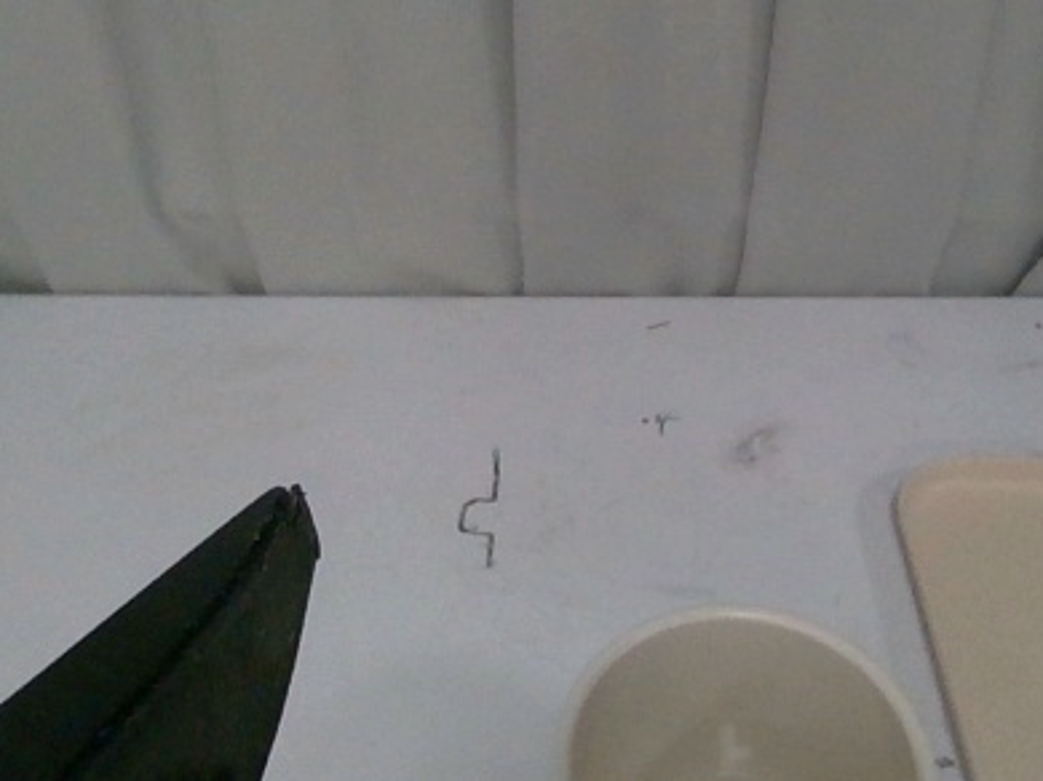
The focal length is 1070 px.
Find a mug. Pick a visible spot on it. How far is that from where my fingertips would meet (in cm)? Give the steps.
Where the fingertips would meet: pixel (723, 497), depth ≈ 10.2 cm
Mug: pixel (744, 763), depth ≈ 33.6 cm
Ahead = object depth − fingertip depth = 33.6 − 10.2 = 23.4 cm
Right of the fingertips ≈ 2.7 cm
Down from the fingertips ≈ 13.4 cm
Distance = √(ahead² + right² + down²) = √(23.4² + 2.7² + 13.4²) = 27.1 cm
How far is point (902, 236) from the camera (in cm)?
57.3
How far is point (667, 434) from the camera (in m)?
0.504
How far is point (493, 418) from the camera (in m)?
0.511
